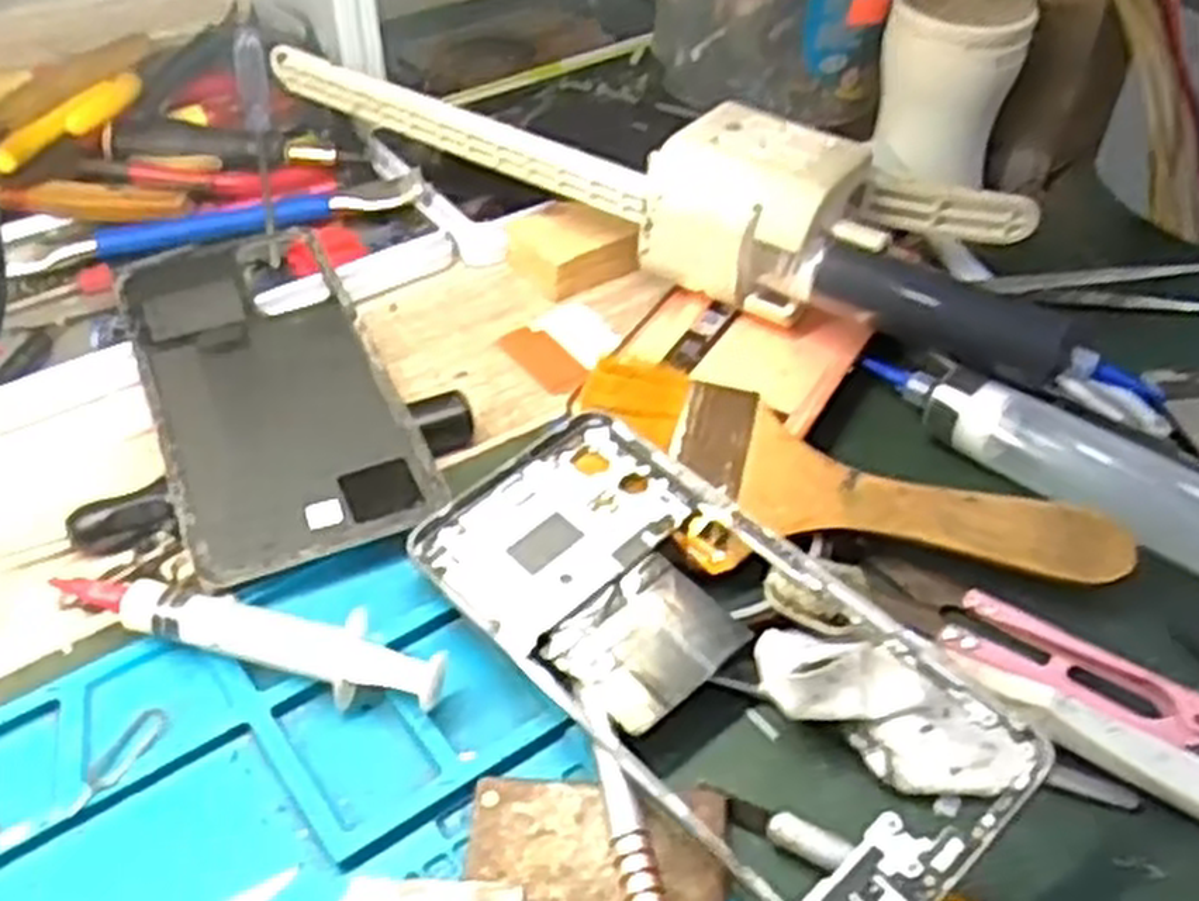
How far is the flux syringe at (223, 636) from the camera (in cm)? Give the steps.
Opposite edges: (74, 579), (431, 710)
Actual size ≈ 10.1 cm
Apparent size = √((431 − 74)² + (710 − 579)²) = 380 px
Focal length ≈ 1120 px
Depth = focal length × actual size ÷ apparent size = 1120 × 10.1 ÷ 380 = 29.8 cm
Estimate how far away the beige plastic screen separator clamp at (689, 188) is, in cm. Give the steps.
Opposite edges: (273, 50), (1038, 222)
Actual size ≈ 29.2 cm
Apparent size = √((1038 − 273)² + (222 − 50)²) = 784 px
Depth = focal length × actual size ÷ apparent size = 1120 × 29.2 ÷ 784 = 41.7 cm
